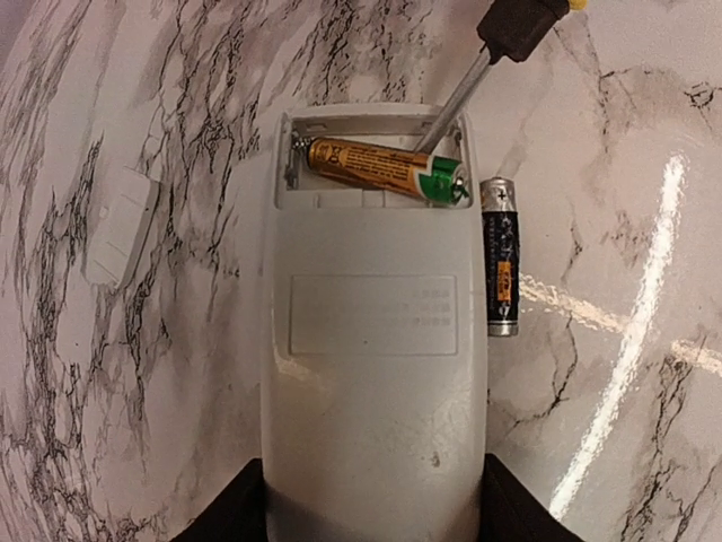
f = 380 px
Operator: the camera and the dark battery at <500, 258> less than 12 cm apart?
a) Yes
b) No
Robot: a) Yes
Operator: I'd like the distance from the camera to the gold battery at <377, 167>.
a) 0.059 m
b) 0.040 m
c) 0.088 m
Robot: c) 0.088 m
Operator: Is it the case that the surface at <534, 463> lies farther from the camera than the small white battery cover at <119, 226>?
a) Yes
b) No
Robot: b) No
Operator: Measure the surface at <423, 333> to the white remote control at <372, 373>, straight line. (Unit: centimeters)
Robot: 1.4 cm
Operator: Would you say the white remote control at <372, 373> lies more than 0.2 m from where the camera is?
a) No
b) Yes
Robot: a) No
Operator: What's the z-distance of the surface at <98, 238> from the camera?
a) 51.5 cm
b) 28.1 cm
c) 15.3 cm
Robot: c) 15.3 cm
